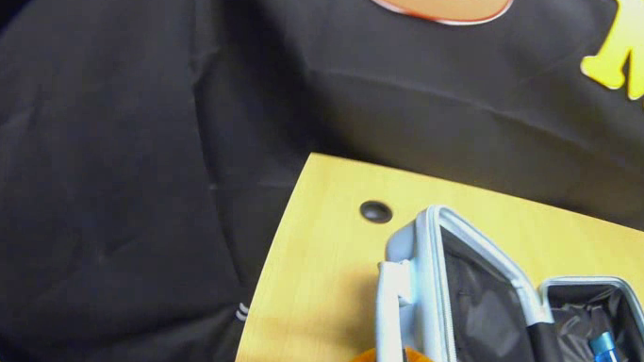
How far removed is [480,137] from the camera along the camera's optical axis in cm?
49.4

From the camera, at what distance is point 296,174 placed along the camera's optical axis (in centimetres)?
64.2

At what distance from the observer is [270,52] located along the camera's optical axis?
46.5 centimetres

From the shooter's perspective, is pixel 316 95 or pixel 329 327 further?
pixel 316 95

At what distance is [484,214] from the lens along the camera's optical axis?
0.484 meters

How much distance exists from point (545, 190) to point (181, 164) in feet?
2.474

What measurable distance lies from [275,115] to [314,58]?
0.141 metres

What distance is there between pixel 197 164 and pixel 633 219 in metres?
1.111

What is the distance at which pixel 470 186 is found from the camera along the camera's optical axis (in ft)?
1.830

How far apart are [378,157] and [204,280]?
0.518 metres

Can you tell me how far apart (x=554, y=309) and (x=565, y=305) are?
2.5 cm

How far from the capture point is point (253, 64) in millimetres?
483

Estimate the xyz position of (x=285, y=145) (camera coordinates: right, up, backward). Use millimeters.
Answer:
(-75, 80, -591)

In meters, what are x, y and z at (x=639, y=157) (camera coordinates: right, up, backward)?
(0.706, 0.106, -0.391)

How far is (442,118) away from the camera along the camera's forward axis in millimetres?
490

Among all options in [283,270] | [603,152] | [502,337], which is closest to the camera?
[502,337]

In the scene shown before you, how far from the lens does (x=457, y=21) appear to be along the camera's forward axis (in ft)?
1.264

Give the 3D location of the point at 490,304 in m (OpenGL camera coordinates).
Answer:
(0.175, -0.149, -0.254)

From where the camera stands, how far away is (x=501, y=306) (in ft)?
0.832

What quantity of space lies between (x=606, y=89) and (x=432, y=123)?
1.221 feet

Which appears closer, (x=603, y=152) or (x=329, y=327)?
(x=329, y=327)

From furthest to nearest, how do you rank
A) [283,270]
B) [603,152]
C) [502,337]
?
[603,152], [283,270], [502,337]

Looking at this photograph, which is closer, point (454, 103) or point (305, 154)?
point (454, 103)
